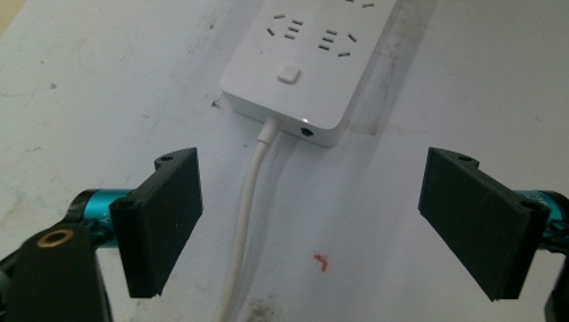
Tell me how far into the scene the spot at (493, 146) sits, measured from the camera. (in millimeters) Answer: The camera is 185 millimeters from the spot at (493, 146).
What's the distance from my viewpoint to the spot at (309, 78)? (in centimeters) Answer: Approximately 18.5 centimeters.
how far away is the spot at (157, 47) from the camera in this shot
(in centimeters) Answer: I'd say 24.9 centimeters.
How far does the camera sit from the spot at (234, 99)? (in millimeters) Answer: It's roughly 197 millimeters from the lens.
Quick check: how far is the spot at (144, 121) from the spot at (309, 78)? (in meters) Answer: 0.135 meters or so.
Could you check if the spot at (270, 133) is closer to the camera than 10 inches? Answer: Yes
